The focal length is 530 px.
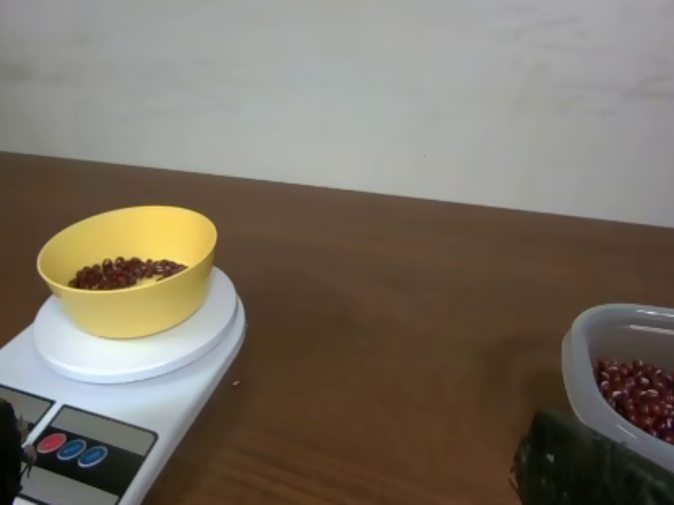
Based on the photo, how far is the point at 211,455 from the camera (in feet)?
0.995

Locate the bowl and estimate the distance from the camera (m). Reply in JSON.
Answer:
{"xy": [127, 299], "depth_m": 0.298}

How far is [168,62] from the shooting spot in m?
0.633

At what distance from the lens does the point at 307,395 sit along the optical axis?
1.146 feet

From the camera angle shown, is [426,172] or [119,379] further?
[426,172]

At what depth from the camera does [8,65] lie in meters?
0.694

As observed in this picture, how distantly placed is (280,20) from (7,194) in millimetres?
407

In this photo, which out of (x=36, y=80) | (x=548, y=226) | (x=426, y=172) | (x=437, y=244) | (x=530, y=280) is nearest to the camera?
(x=530, y=280)

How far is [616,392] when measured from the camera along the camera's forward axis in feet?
0.982

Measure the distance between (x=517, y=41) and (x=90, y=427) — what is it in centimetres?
50.1

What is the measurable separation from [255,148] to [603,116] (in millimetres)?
379

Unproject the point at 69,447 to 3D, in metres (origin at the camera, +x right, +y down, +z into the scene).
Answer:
(-0.148, 0.108, 0.278)

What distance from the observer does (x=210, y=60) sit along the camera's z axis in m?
0.618

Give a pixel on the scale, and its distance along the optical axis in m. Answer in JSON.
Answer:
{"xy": [95, 410], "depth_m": 0.298}

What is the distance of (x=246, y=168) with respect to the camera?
67.5 cm

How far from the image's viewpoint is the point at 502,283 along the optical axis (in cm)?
47.5

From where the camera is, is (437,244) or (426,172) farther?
(426,172)

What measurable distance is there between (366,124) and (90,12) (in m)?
0.379

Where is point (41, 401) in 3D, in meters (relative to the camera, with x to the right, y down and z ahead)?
(-0.179, 0.091, 0.302)
